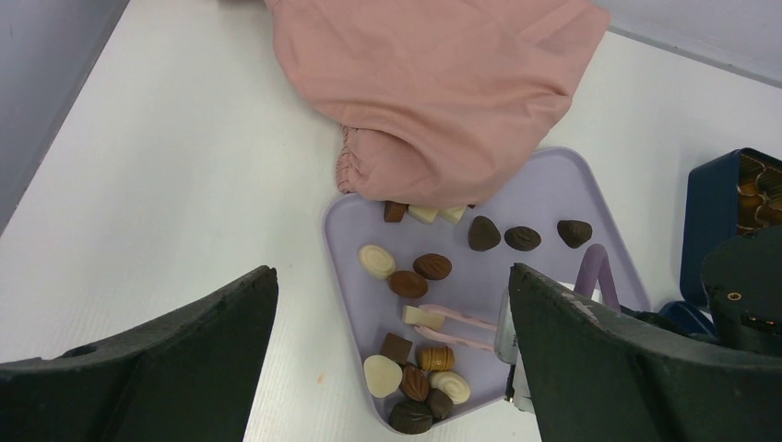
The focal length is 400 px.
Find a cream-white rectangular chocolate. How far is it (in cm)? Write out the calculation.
Pixel: (422, 317)
Edges: (403, 314), (443, 322)
Span in the image = sqrt((443 - 403)^2 + (322 - 314)^2) = 41 px
Actual span: about 3.9 cm
Distance = focal length * actual span / span in the image = 400 * 3.9 / 41 = 38.0 cm
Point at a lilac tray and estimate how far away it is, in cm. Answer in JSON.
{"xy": [553, 175], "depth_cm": 44.6}
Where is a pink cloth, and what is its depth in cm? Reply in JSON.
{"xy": [433, 83], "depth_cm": 40.0}
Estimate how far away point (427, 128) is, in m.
0.36
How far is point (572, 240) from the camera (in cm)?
41.8
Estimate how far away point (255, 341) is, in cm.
12.4
